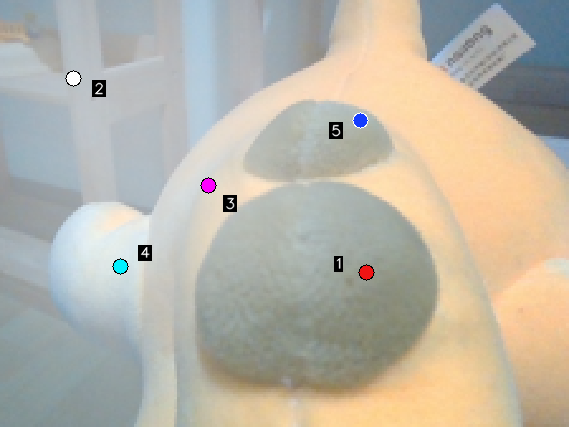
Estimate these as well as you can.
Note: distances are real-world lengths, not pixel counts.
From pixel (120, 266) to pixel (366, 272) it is 0.09 m.
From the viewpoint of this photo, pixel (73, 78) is 0.73 m away.
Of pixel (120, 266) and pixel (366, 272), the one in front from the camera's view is pixel (366, 272).
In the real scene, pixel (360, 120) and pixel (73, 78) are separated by 0.75 m, point to point.
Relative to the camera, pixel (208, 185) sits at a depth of 0.08 m.
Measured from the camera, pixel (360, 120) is 0.07 m away.
